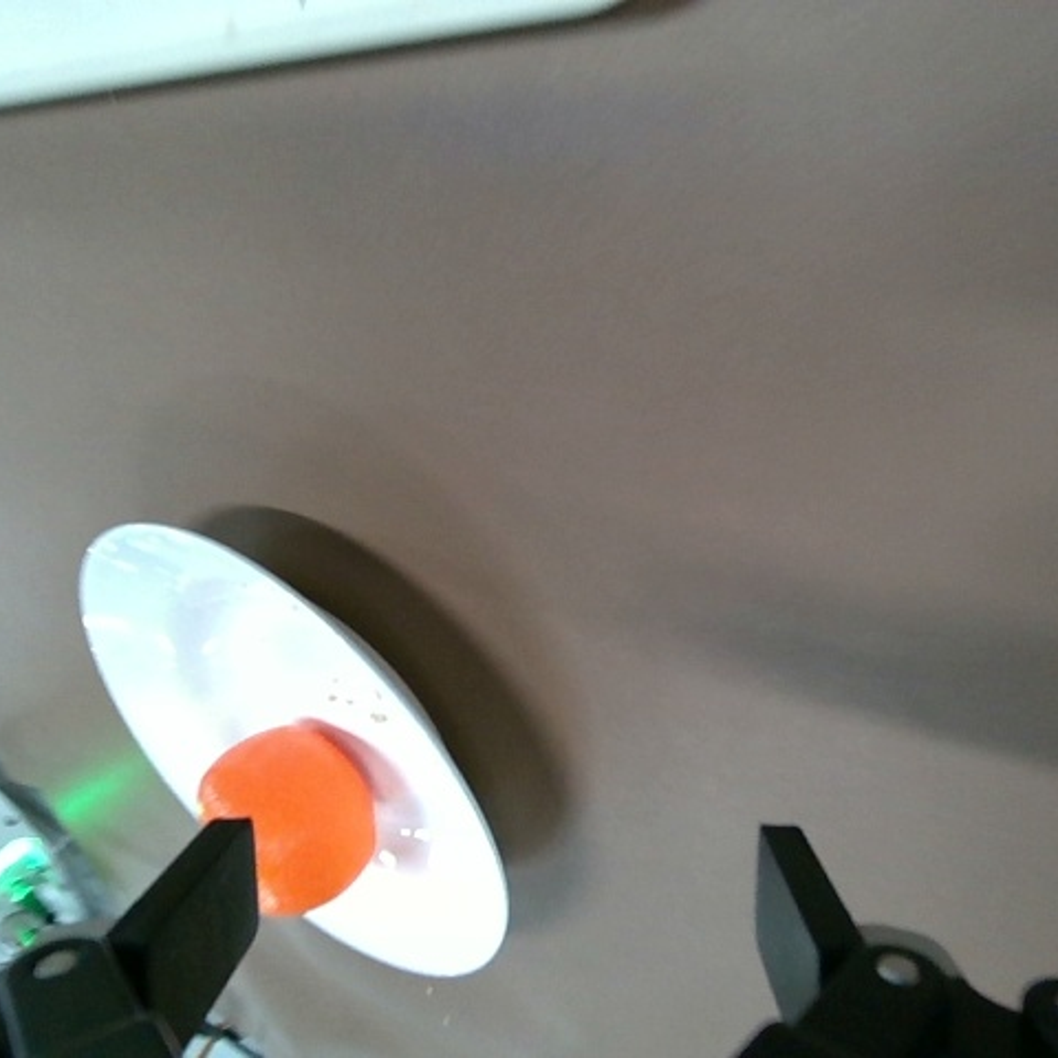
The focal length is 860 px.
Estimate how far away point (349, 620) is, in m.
0.320
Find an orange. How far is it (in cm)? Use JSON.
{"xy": [287, 781], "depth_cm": 32.8}
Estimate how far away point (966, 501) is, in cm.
17.5
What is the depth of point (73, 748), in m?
0.585
